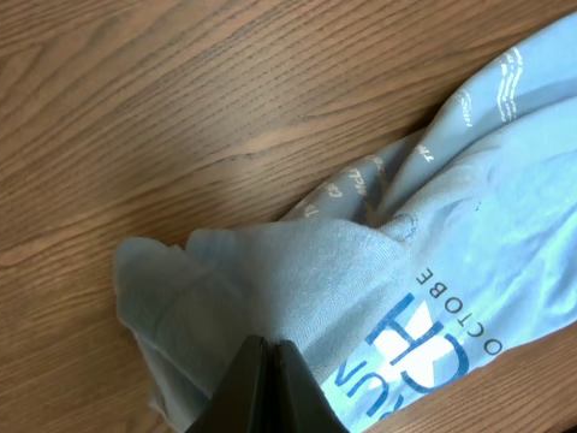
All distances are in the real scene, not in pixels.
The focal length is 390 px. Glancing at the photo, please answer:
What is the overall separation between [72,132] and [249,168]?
0.131m

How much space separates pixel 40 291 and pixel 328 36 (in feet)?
0.960

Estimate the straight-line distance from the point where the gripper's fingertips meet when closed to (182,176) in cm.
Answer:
22.2

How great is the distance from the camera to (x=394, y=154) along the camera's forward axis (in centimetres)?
31.3

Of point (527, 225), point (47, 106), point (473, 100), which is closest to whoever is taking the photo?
point (47, 106)

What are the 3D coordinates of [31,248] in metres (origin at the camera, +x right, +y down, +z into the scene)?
(-0.190, 0.024, 0.279)

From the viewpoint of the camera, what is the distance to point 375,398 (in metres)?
0.329

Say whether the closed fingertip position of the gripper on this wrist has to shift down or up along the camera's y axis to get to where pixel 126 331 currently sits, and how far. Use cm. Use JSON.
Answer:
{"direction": "down", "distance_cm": 5.5}

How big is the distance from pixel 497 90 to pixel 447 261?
0.139m

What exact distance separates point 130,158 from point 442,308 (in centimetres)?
27.5

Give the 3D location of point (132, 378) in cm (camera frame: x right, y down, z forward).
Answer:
(-12.3, 12.8, 30.2)

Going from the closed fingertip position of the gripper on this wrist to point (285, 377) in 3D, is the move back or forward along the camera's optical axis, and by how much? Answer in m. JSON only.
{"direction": "back", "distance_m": 0.024}

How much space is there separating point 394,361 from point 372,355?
2.2 centimetres

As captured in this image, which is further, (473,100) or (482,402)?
(482,402)

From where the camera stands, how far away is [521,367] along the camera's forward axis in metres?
0.367

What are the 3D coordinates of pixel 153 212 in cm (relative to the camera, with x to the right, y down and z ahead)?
(-10.3, -0.3, 29.2)

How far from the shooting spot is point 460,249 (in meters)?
0.326

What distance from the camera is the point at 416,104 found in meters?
0.322

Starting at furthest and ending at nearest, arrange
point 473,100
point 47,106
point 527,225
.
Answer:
point 527,225 > point 473,100 > point 47,106

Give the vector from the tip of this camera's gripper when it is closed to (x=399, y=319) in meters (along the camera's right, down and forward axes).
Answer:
(0.095, 0.049, 0.225)

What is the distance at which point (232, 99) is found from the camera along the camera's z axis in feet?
0.967

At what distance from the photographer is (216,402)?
0.062 meters

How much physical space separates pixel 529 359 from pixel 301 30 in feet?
1.159

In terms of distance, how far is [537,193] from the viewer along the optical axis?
333 millimetres

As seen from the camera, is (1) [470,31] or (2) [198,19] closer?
(2) [198,19]

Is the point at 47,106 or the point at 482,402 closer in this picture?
the point at 47,106

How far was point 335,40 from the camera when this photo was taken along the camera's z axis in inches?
11.99
